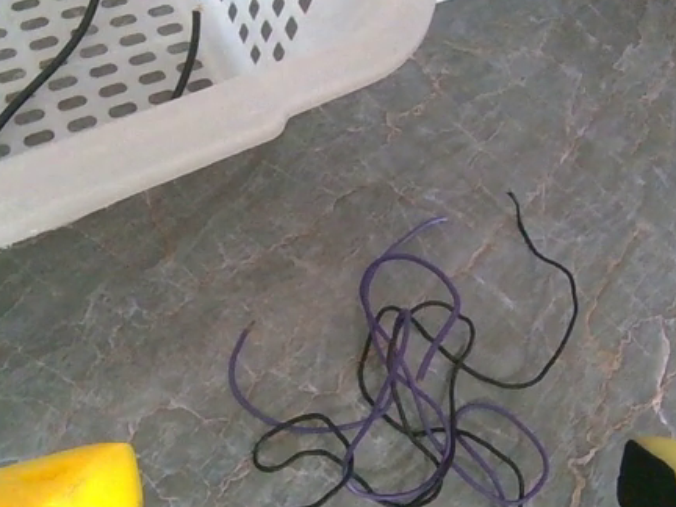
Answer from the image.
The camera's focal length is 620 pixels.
Depth of the point at x=606, y=370 from the viewer?
Options: 25.4 centimeters | 119.7 centimeters | 55.2 centimeters | 259.6 centimeters
=> 25.4 centimeters
How much distance separates the camera from the point at x=623, y=105?
Options: 29.8 centimeters | 49.8 centimeters
=> 29.8 centimeters
What depth would a depth sensor at the camera report for the point at x=199, y=254?
Options: 36.8 centimeters | 15.3 centimeters | 23.7 centimeters
=> 23.7 centimeters
